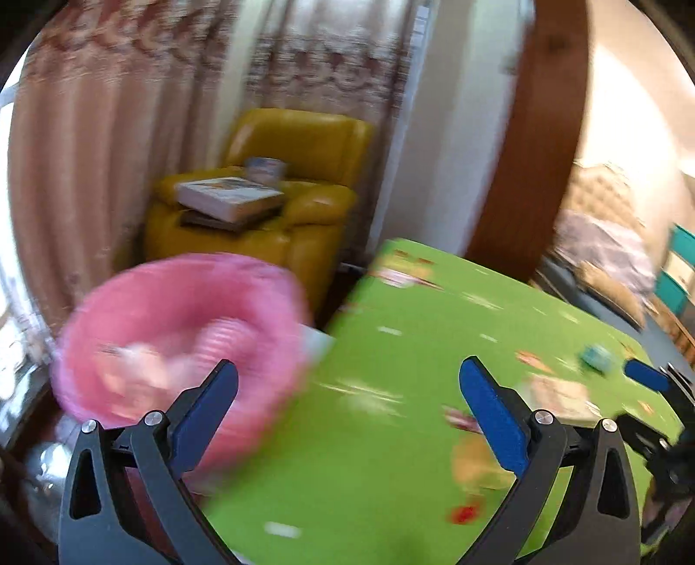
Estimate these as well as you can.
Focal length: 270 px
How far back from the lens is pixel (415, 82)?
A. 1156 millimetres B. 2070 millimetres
A.
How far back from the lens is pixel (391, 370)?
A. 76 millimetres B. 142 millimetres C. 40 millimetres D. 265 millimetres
D.
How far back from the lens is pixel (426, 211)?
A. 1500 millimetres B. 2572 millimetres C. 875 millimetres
A.
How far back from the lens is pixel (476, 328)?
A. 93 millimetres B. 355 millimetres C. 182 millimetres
B.
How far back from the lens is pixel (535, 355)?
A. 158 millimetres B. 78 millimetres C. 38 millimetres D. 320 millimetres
D.
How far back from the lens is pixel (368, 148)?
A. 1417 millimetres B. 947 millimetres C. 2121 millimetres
A.
